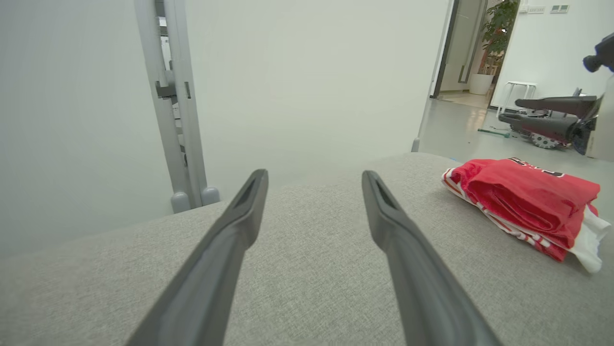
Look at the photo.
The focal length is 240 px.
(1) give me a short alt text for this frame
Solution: A gripper's two dark fingers over a grey surface, with a bundle of red and white fabric off to the right.
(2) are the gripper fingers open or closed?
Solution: Open, with nothing between them
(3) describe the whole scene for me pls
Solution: The camera looks out between two dark gripper fingers over a speckled grey surface, with pale panels and metal posts behind it. A red and white cloth bundle sits on the right side of the surface. Beyond it is a bright room with a white stool, some dark equipment, a wheel and a green plant in the background.
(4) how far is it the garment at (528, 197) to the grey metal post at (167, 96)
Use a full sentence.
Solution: distance from the garment at (528, 197) to the grey metal post at (167, 96) is roughly 25.4 inches
